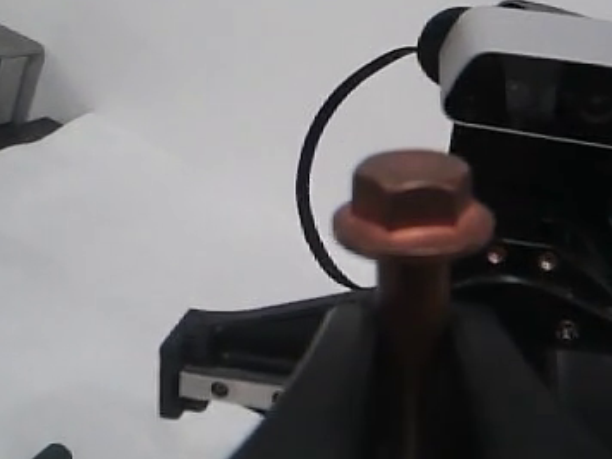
Tell me how far into the scene the surface at (287, 152) sits, measured from the camera. Use mm. A rough figure will do. Answer: 827 mm
Give me the depth of the bolt at (410, 275). Use mm. A rough figure will do. Answer: 98 mm
How far away does the surface at (270, 244) sit from the point where this was shot (mm)? A rough figure will do. Answer: 785 mm
Estimate the camera's range to the surface at (47, 148). Use mm. A rough figure will do. Answer: 805 mm
For the surface at (255, 146) and the surface at (559, 24), how much farther from the camera is the first (mm)? A rough figure will do. Answer: 654 mm
Need depth of the surface at (303, 69) from the camera. Use mm. A rough figure will do. Answer: 795 mm
Need depth of the surface at (148, 78) from the camera. Use mm. A rough figure will do. Answer: 856 mm
Give the 3D distance separating the surface at (148, 78) and the surface at (255, 146). Use mm. A rough figure will do. Answer: 128 mm
